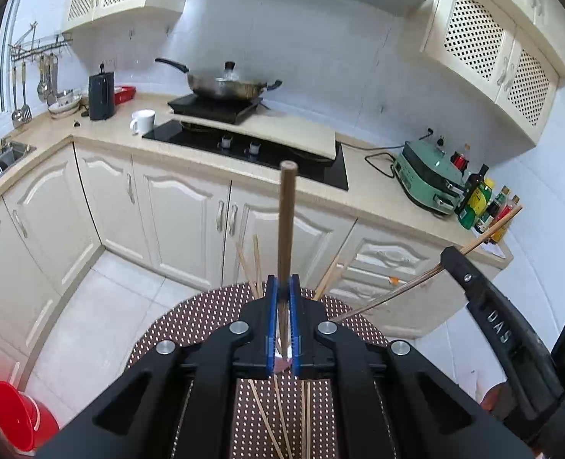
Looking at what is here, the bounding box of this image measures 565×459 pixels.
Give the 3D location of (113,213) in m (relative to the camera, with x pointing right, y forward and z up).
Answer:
(-0.793, 0.900, 0.071)

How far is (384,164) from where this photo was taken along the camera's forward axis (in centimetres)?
101.1

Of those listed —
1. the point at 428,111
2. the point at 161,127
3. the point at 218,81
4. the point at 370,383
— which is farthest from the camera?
the point at 428,111

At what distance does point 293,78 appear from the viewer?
935 mm

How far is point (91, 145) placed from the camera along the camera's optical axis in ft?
2.198

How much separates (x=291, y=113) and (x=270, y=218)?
1.946 ft

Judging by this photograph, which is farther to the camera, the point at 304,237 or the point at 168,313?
the point at 304,237

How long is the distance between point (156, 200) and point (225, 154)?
333 mm

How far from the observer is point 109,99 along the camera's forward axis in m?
0.732

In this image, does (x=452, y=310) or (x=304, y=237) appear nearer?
(x=304, y=237)

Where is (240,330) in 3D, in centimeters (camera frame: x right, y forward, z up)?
(-1.5, 7.8, -3.6)

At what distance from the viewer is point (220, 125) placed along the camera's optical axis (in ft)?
2.302

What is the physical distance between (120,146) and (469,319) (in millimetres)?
1691

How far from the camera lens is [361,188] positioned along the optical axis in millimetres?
766

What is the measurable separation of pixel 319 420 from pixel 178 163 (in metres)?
0.757

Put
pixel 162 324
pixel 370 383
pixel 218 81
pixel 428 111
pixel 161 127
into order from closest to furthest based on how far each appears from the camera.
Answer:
pixel 370 383 → pixel 162 324 → pixel 218 81 → pixel 161 127 → pixel 428 111

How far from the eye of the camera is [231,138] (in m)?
0.723

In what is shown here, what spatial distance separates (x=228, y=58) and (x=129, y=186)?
2.454 ft

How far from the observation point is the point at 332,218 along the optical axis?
0.715 metres

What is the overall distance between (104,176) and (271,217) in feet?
2.396

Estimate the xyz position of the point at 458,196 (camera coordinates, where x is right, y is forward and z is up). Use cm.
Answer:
(65.0, 69.2, 11.7)

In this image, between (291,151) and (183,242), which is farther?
(183,242)

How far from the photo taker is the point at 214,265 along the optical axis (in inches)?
38.67
